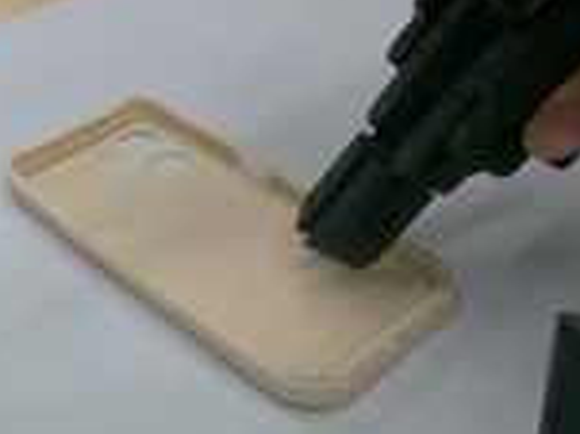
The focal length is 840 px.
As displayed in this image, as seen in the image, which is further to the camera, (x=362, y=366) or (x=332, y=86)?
(x=332, y=86)

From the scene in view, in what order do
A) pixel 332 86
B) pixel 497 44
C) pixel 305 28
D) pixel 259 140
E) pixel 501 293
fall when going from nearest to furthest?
pixel 497 44 < pixel 501 293 < pixel 259 140 < pixel 332 86 < pixel 305 28

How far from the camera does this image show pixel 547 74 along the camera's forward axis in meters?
0.240

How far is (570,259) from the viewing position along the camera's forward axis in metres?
0.325

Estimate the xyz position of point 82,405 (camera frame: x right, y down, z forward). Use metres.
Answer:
(-0.064, 0.058, 0.248)

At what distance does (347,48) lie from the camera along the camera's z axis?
44.4 centimetres

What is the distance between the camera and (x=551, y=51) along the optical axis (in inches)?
9.32

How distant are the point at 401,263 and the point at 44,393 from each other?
13.7 cm

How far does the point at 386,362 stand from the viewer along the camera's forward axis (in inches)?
10.81

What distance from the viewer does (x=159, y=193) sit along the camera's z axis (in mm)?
335

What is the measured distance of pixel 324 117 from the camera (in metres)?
0.391

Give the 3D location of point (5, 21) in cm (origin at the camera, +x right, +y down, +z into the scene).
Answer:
(-15.6, -10.8, 45.1)

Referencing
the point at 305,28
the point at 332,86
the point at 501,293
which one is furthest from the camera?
the point at 305,28

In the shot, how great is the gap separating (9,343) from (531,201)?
21.1 cm

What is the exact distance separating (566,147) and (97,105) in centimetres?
21.9

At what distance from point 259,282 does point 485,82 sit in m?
0.103

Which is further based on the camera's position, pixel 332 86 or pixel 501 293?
pixel 332 86

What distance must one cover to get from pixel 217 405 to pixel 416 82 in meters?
0.119

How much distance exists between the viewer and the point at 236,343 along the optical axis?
0.266m

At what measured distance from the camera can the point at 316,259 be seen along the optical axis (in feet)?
1.025

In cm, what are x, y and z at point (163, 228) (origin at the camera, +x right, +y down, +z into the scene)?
(-4.9, 0.5, 31.8)

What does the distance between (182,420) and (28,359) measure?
0.185 feet

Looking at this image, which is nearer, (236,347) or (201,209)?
(236,347)
